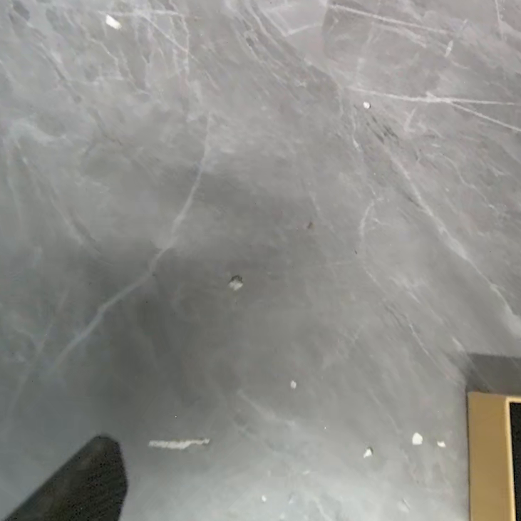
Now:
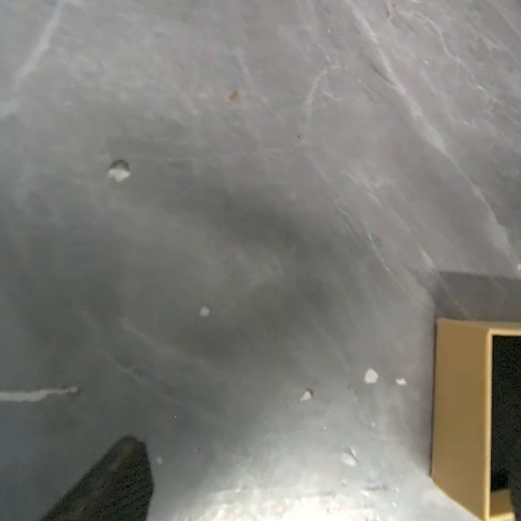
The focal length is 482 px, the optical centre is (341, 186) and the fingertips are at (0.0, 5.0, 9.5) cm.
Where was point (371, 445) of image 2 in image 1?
[420, 496]
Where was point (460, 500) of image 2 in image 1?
out of view
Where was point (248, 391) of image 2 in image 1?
[325, 447]
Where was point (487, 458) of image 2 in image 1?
[512, 510]
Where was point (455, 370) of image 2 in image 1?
[482, 433]
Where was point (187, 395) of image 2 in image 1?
[282, 449]
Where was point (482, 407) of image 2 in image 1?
[505, 464]
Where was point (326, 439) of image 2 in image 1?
[384, 489]
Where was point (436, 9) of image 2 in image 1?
[453, 150]
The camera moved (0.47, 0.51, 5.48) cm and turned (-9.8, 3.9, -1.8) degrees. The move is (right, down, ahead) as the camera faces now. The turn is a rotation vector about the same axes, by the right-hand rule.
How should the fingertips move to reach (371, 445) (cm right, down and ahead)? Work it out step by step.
Same point in image 1: (420, 496)
Lens distortion: small, but non-square pixels can throw off triangulation
Estimated depth ≈ 14.3 cm
Right of the camera ≈ 0.9 cm
Down from the camera ≈ 7.2 cm
From the fingertips = (right, down, depth) − fingertips = (0.9, 7.2, 14.3) − (0.0, 5.0, 9.5) = (0.9, 2.2, 4.8) cm
Between the fingers? no
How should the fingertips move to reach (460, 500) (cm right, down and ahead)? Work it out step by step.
Same point in image 1: out of view, so can't triangulate
Estimated depth ≈ 14.0 cm
Right of the camera ≈ 3.5 cm
Down from the camera ≈ 8.5 cm
From the fingertips = (right, down, depth) − fingertips = (3.5, 8.5, 14.0) − (0.0, 5.0, 9.5) = (3.5, 3.5, 4.5) cm
Between the fingers? no
